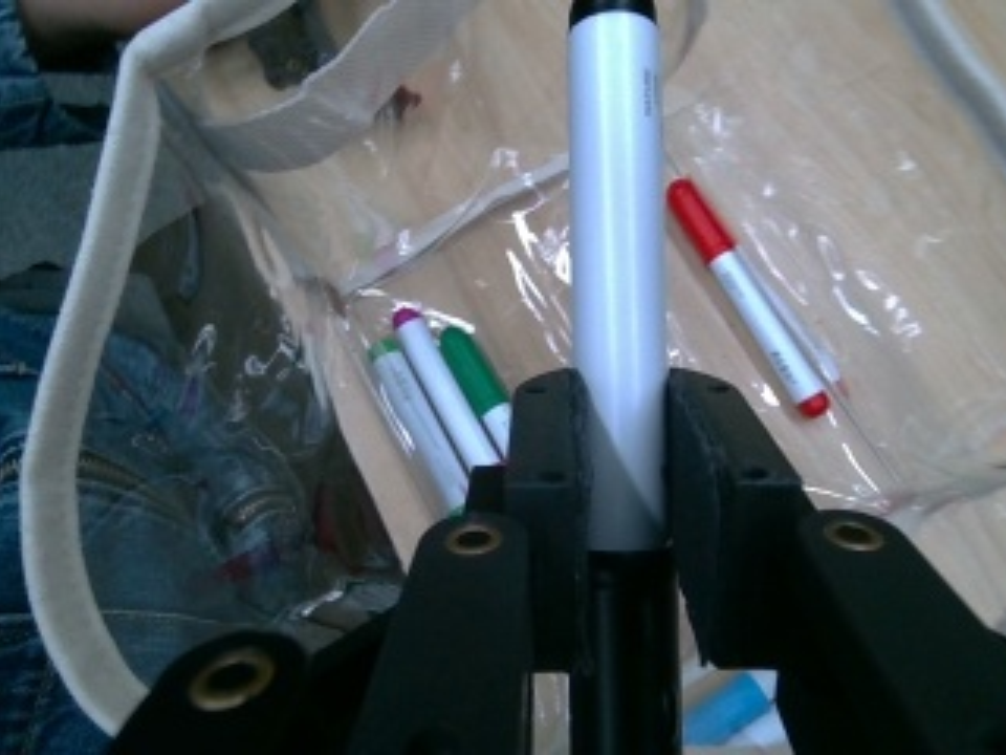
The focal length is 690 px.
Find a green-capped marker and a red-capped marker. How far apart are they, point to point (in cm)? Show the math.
Green-capped marker: pixel (473, 369), depth ≈ 32.0 cm
Red-capped marker: pixel (690, 209), depth ≈ 34.3 cm
Offset in the image plane ≈ 13.3 cm
Depth offset = 34.3 − 32.0 = 2.3 cm
Straight-line distance = √(offset in the image plane² + depth offset²) = √(13.3² + 2.3²) = 13.5 cm
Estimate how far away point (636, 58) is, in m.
0.128
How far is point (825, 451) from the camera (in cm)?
32.4
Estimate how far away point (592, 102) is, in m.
0.128
